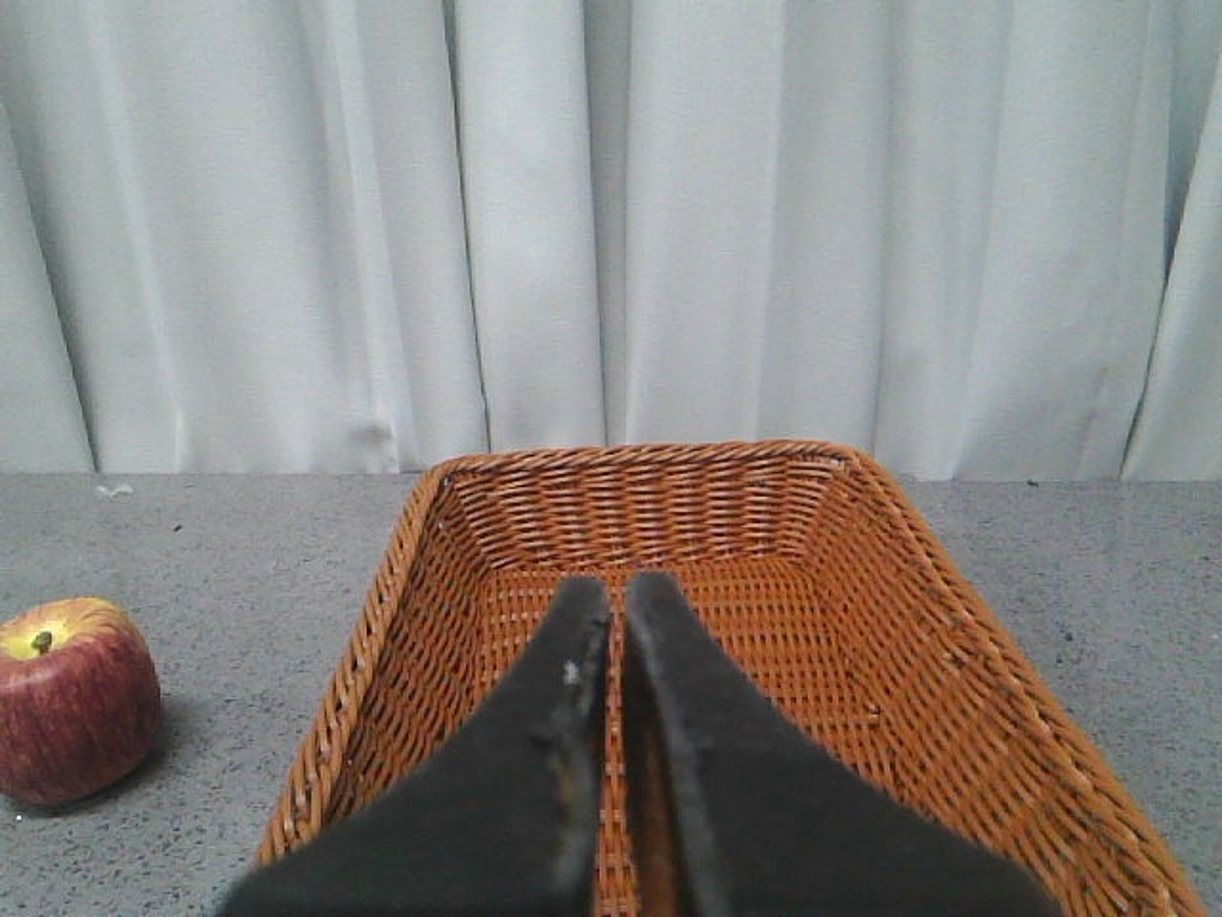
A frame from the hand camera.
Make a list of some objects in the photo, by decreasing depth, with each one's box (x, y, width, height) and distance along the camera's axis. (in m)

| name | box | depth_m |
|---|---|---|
| white curtain | [0, 0, 1222, 478] | 0.594 |
| brown wicker basket | [260, 441, 945, 476] | 0.497 |
| red apple | [0, 598, 162, 208] | 0.344 |

